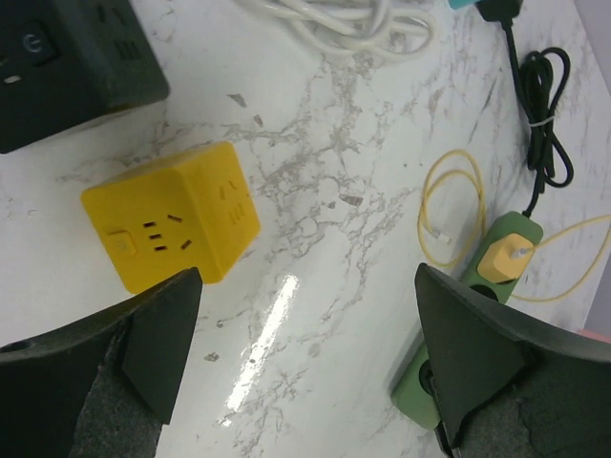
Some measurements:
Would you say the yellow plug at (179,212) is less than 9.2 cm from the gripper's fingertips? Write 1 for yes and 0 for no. 1
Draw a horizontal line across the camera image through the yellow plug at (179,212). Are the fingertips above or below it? below
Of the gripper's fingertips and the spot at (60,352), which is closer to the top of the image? the gripper's fingertips
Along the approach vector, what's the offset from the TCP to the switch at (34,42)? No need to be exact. approximately 5 cm
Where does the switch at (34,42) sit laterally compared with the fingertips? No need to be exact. 10 cm left
